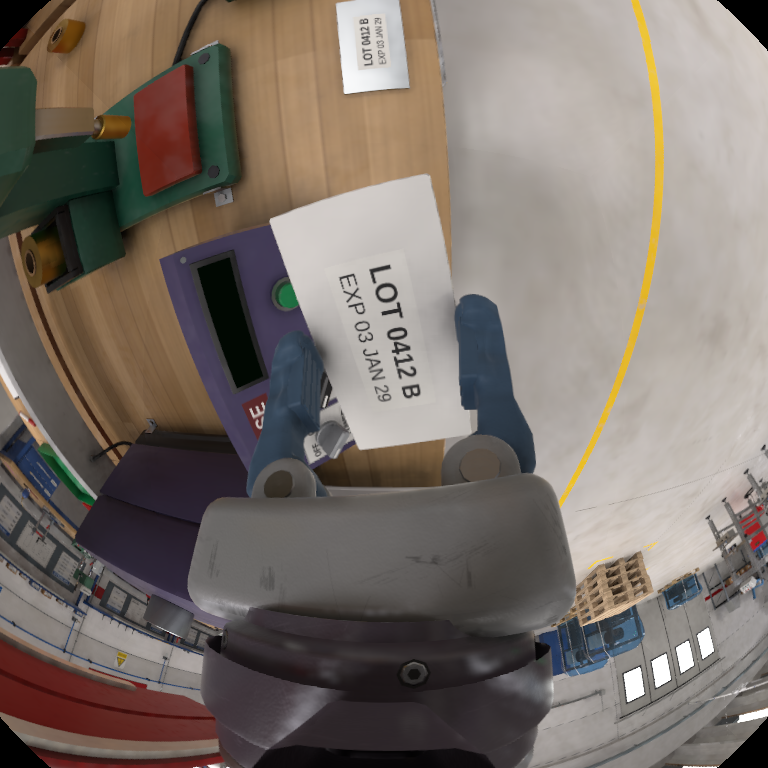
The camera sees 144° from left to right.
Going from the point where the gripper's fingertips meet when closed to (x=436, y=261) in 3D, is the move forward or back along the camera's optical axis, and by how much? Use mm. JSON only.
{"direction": "back", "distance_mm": 18}

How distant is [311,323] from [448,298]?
5.5 cm

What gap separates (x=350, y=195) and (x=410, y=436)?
0.113 m

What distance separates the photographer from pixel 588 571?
3.170 m

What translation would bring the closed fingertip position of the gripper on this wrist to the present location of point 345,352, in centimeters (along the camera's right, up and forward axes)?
(-1.6, -0.6, 0.6)

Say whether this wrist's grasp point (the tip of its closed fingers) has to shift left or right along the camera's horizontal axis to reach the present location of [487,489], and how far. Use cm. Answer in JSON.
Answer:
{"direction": "right", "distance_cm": 1.7}

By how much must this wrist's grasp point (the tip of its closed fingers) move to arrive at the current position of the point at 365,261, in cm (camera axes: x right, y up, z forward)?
(-0.7, 2.5, -1.7)

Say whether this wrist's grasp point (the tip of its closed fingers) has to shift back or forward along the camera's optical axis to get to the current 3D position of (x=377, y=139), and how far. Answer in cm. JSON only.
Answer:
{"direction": "forward", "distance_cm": 9.6}

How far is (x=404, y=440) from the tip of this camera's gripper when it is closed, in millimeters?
60

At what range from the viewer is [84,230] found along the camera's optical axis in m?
0.184

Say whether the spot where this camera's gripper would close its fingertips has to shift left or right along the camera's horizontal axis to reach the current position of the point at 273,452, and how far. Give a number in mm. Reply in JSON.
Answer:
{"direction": "left", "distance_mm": 32}

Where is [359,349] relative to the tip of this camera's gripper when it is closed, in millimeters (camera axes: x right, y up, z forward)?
(-10, -5, 4)

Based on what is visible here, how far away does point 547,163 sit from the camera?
2.747 feet

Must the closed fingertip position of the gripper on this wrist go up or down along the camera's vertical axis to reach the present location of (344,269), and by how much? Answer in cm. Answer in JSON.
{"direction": "up", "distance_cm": 2.2}

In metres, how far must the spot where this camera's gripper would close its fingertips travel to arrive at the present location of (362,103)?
0.248

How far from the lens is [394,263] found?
104 millimetres

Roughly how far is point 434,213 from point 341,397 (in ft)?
0.292

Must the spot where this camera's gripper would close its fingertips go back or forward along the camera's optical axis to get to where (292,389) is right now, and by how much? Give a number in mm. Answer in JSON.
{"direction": "back", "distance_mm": 22}

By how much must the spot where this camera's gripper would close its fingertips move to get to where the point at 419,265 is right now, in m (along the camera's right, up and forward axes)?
(0.013, 0.023, -0.017)

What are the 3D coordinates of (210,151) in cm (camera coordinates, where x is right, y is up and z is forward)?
(-16.6, 22.2, 19.9)
